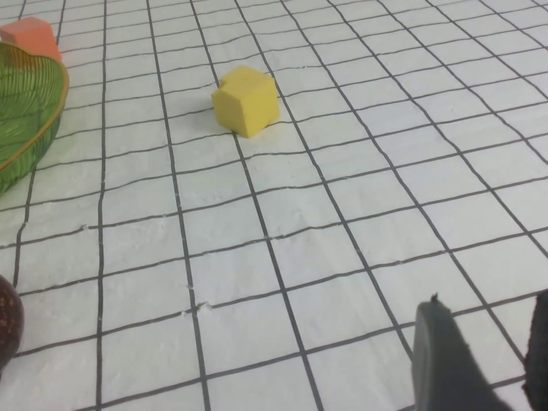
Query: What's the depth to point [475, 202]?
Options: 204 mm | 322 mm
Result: 322 mm
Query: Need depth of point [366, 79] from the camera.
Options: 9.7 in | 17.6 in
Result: 17.6 in
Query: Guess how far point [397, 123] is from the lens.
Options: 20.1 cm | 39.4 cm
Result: 39.4 cm
